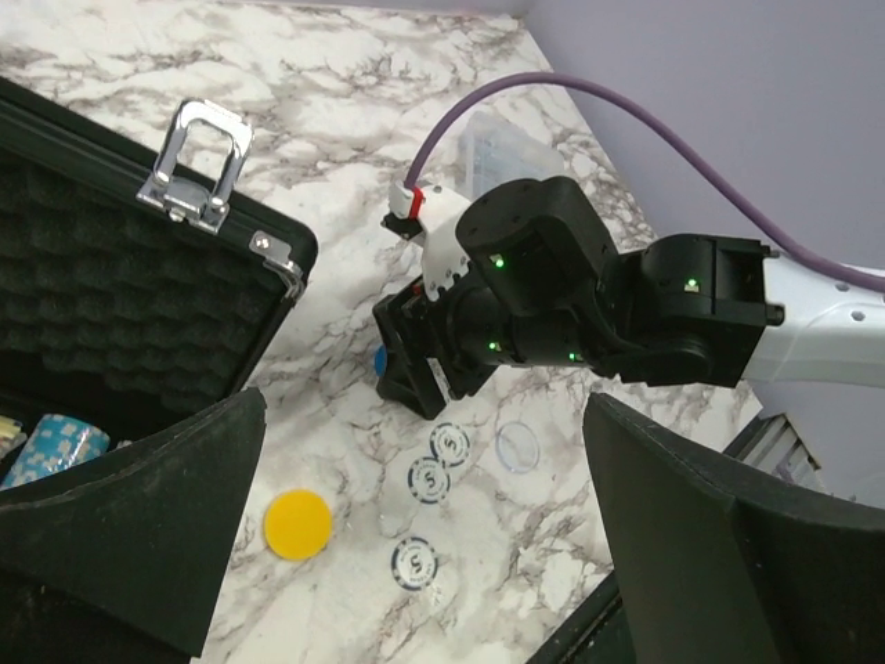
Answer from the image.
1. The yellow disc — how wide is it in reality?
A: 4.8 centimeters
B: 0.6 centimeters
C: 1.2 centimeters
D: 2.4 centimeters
A
